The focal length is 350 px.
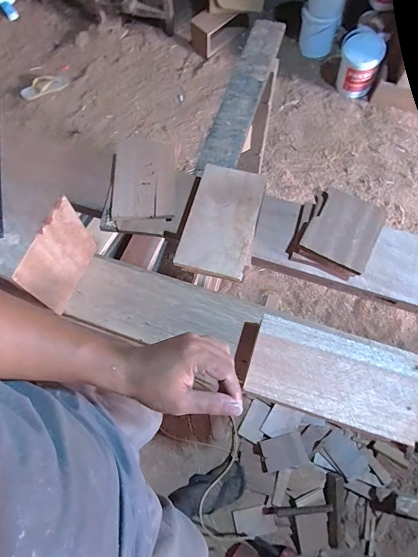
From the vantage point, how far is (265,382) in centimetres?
45.9

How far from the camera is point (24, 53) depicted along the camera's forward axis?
1.867 m

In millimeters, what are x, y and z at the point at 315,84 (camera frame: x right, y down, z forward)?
(499, -906, 1616)

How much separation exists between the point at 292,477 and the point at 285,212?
0.914 m

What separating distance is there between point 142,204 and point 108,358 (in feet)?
1.049

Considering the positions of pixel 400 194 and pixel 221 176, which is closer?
pixel 221 176

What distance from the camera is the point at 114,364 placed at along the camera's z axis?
0.369 m

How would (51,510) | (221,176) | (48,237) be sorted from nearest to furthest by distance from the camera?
(51,510), (48,237), (221,176)

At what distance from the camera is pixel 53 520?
239 mm

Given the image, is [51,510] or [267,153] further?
[267,153]

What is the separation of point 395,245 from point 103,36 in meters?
1.908

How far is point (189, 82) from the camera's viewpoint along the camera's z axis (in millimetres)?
1721

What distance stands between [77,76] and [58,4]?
0.528m

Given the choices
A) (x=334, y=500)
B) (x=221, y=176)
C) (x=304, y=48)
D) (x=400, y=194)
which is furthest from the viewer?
(x=304, y=48)

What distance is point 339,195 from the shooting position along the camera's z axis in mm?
577

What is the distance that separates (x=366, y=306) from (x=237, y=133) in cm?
89.4

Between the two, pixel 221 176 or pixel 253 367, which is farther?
pixel 221 176

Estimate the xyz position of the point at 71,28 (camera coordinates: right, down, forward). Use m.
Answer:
(-0.751, -1.365, 1.889)

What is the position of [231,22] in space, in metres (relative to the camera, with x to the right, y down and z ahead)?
(0.107, -1.221, 1.648)

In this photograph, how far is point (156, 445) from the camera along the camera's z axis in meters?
1.227

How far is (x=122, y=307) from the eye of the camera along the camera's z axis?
0.545 meters

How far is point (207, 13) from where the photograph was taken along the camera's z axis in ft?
5.152

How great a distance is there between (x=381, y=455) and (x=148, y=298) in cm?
98.9
